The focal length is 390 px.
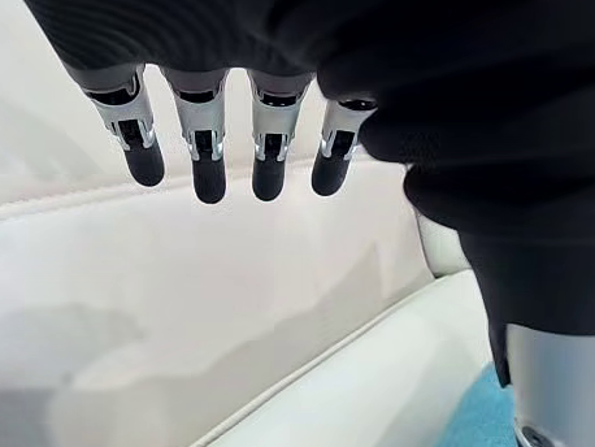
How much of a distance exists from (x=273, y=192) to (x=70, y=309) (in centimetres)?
12.9

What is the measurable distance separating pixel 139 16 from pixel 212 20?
0.012m

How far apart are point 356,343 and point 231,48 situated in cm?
31.2

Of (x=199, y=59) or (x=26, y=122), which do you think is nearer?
(x=199, y=59)

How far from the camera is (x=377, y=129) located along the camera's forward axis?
0.064m

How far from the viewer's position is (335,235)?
15.23 inches

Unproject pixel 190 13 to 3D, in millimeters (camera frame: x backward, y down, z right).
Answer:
(-67, -34, -18)

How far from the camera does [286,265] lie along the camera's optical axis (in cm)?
33.2

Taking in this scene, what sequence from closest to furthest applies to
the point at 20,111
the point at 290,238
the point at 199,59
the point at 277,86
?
the point at 199,59 → the point at 277,86 → the point at 20,111 → the point at 290,238

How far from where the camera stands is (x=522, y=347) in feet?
0.208

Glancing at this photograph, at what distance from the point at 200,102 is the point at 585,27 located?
0.113 meters

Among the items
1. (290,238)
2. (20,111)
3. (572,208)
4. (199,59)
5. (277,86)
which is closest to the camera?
(572,208)

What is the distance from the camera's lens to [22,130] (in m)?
0.203

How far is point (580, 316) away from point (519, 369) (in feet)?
0.055

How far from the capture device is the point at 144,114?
0.134 metres

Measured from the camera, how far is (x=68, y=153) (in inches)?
8.57

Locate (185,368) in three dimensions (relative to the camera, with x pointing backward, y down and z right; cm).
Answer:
(-25.1, 9.6, -7.4)

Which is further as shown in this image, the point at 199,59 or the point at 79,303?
the point at 79,303

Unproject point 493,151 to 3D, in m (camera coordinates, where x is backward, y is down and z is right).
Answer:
(-0.051, -0.009, 0.024)

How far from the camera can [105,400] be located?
21.3 cm

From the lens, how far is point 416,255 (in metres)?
0.499

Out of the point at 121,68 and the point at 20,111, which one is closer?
the point at 121,68

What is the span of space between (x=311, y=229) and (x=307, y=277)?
4.5cm
